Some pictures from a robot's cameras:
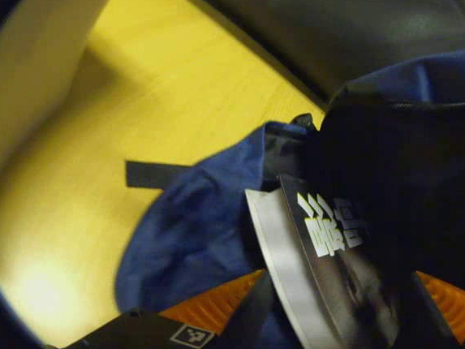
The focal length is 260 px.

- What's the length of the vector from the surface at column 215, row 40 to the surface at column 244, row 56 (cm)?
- ~6.1 cm
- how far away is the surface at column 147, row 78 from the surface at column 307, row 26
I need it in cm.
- I'd say 25.0 cm.
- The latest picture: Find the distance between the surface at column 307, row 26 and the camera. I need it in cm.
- Estimated at 32.7 cm.
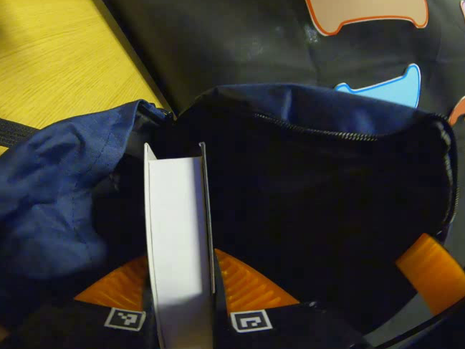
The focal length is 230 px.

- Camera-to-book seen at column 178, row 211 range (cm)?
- Approximately 11.1 cm.
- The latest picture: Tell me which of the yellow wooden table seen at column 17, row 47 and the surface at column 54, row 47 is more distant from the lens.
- My answer is the surface at column 54, row 47.
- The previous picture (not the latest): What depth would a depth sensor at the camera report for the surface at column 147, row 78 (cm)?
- 26.4 cm.
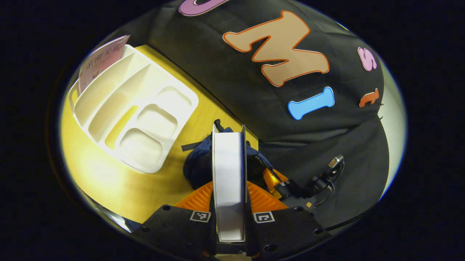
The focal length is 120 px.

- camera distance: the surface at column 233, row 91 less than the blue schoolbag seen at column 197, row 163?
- no
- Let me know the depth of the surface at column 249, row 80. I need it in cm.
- That's 44.4 cm.
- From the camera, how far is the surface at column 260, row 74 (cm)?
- The depth is 39.6 cm.
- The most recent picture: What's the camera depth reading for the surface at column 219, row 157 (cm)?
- I'd estimate 11.5 cm.
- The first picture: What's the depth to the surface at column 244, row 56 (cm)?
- Maybe 39.4 cm.
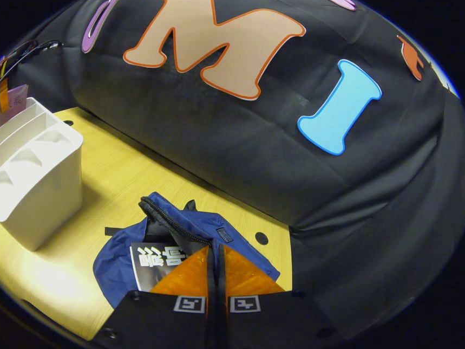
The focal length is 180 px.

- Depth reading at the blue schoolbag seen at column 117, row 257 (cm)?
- I'd say 22.6 cm.
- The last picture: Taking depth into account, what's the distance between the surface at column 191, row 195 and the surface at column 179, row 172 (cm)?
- Best guess: 10.6 cm.
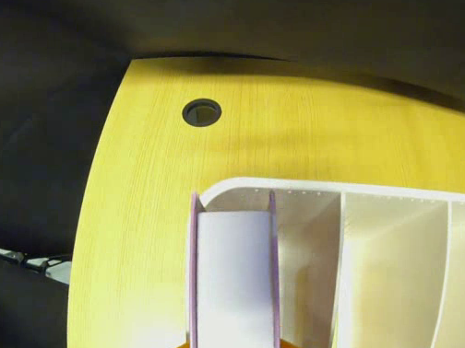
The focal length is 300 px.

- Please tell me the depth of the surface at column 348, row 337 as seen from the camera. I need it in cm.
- 26.8 cm, roughly.
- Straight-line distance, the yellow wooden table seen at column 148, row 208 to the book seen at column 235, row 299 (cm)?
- My estimate is 28.6 cm.
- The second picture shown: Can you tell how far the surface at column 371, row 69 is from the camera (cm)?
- Depth: 36.0 cm.
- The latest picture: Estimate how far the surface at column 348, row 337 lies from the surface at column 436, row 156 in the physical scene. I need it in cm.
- Close to 35.6 cm.
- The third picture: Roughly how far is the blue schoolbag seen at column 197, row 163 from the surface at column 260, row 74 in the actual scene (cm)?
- About 45.9 cm, straight-line.
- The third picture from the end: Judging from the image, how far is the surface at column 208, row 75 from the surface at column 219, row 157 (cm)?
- The distance is about 47.2 cm.
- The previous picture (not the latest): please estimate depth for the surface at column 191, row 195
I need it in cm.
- Roughly 50.7 cm from the viewpoint.
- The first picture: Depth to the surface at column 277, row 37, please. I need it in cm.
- Its depth is about 36.8 cm.
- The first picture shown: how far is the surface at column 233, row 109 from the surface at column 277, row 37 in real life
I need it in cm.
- 17.3 cm or so.
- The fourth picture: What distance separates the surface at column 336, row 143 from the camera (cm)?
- Roughly 35.7 cm.
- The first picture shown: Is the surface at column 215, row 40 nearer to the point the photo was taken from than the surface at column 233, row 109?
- no
